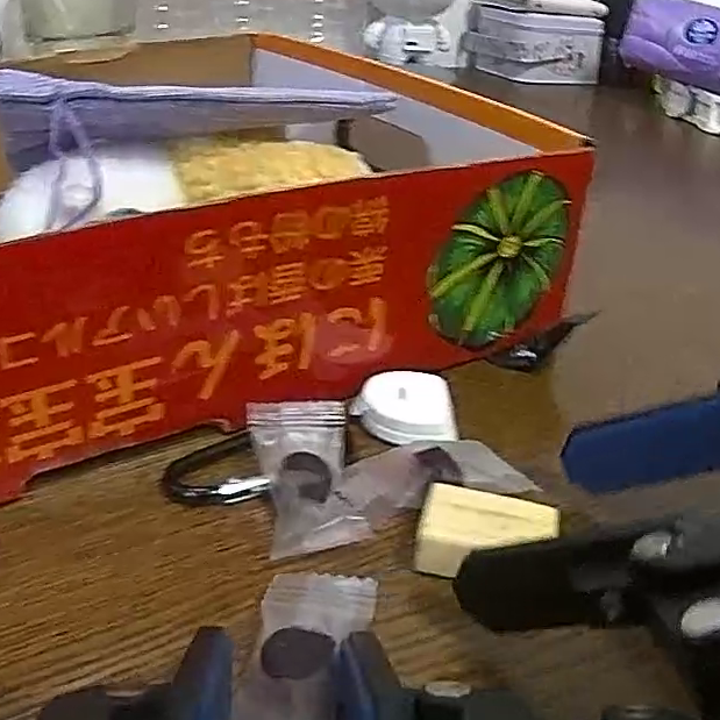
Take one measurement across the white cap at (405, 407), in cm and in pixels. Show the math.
Physical span ≈ 2.9 cm
Opposite edges: (352, 413), (454, 403)
Apparent span = √((454 − 352)² + (413 − 403)²) = 102 px
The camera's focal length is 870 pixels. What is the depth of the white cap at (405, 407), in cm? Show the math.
Depth = focal length × physical span / apparent span = 870 × 2.9 / 102 = 24.7 cm
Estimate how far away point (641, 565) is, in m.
0.131
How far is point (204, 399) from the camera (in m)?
0.230
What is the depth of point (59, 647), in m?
0.179
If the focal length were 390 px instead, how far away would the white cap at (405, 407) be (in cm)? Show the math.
Depth = focal length × physical span / apparent span = 390 × 2.9 / 102 = 11.1 cm
